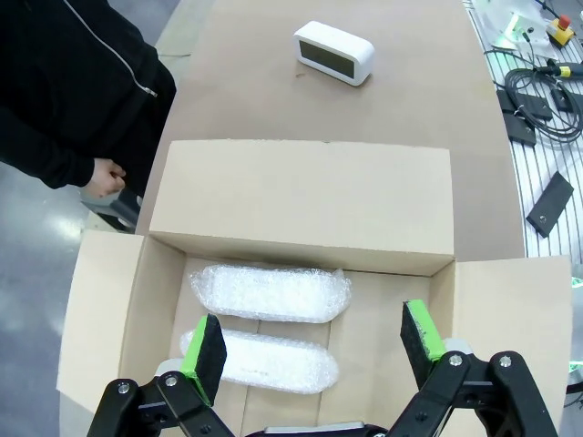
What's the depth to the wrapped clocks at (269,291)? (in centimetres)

Maybe 34.7 centimetres.

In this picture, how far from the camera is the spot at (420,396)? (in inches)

Estimated at 3.0 inches.

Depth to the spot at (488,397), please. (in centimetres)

Approximately 8.1 centimetres.

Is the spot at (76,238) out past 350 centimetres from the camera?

nope

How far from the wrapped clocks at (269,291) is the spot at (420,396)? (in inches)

11.0 inches

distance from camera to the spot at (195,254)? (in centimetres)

44.7 centimetres, roughly.

